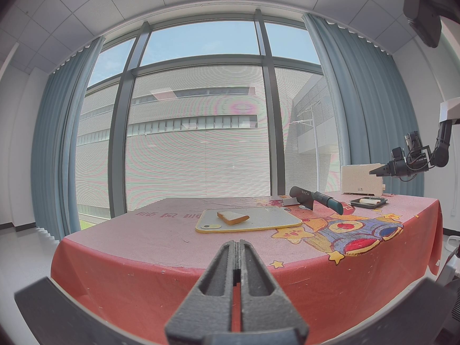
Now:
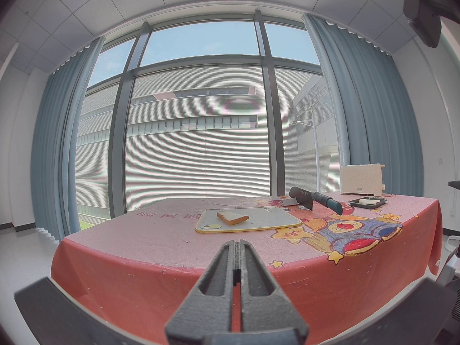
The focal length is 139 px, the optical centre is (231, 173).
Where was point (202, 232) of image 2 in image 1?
[202, 232]
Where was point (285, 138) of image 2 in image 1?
[285, 138]
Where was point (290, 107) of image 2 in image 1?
[290, 107]
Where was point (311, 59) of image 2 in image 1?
[311, 58]
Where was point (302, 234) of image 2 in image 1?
[303, 234]
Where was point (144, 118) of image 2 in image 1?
[143, 118]
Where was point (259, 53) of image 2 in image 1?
[259, 53]
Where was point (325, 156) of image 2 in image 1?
[325, 155]
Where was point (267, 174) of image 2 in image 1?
[268, 173]
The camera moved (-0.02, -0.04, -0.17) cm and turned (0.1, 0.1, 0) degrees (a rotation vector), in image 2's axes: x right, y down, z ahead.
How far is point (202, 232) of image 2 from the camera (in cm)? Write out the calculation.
Same point in image 1: (202, 232)
Lens distortion: small
With the camera's turn undone = (202, 232) rotated by (-0.1, -0.1, 0) degrees = (202, 232)
Disparity in x = 202 - 202 = 0 px, too small to triangulate
Depth by eye ≈ 28.3 cm
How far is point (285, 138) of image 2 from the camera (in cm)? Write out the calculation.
Same point in image 1: (285, 138)
Lens distortion: small
With the camera's turn undone = (285, 138) rotated by (-0.1, -0.1, 0) degrees = (285, 138)
Disparity in x = 285 - 285 = 0 px, too small to triangulate
Depth by eye ≈ 110.3 cm
